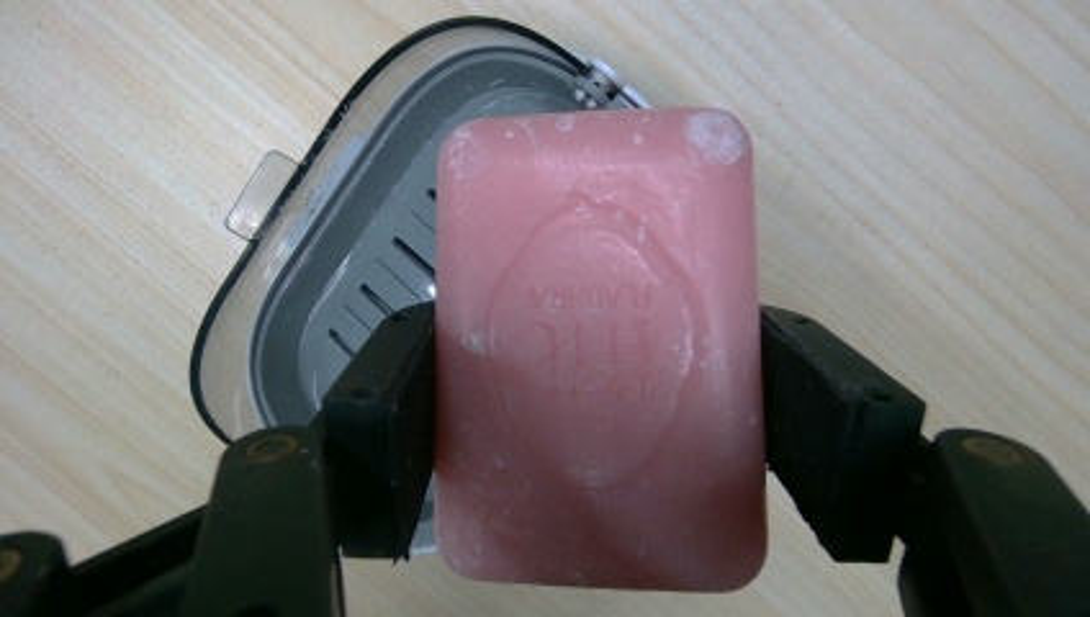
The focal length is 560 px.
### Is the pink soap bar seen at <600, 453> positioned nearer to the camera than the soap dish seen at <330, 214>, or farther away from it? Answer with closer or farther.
Closer.

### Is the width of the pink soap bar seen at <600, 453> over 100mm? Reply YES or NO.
NO.

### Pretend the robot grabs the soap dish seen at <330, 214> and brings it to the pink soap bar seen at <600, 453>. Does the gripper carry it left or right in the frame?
Right.

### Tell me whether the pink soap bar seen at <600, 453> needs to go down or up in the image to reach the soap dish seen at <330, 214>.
Up.

